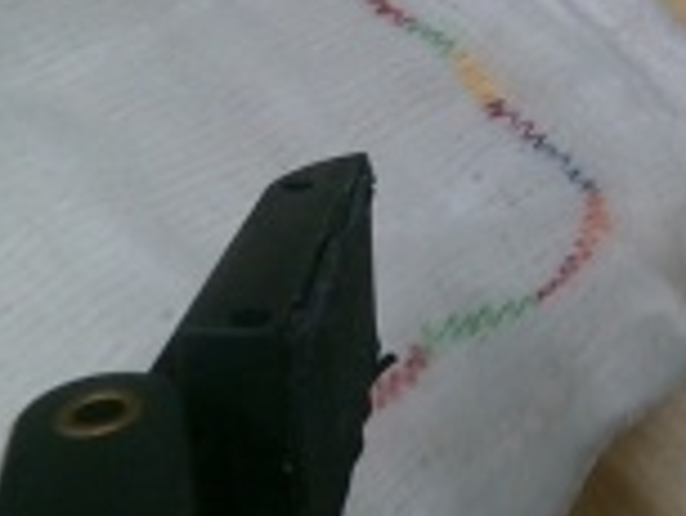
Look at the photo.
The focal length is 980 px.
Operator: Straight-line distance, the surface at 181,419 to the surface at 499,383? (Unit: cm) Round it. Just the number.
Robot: 6
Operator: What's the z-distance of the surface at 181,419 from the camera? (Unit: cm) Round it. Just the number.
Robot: 7
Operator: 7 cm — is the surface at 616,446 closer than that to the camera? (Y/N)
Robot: N
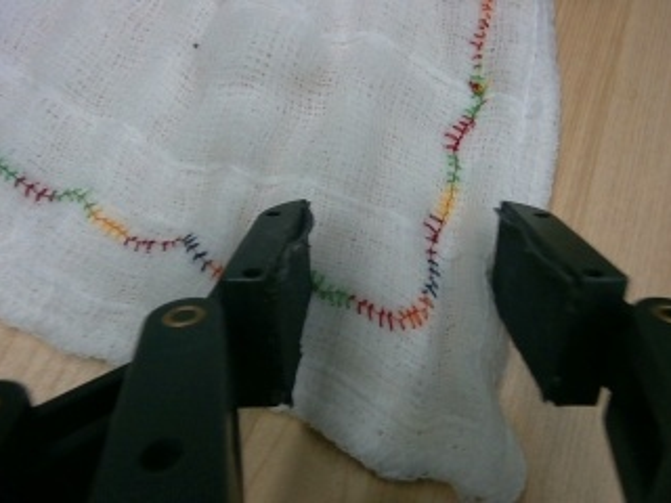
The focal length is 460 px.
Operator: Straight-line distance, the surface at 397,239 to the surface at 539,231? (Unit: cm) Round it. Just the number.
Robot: 3
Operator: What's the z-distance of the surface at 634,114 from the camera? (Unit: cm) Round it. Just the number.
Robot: 13
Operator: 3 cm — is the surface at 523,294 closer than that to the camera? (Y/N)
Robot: N
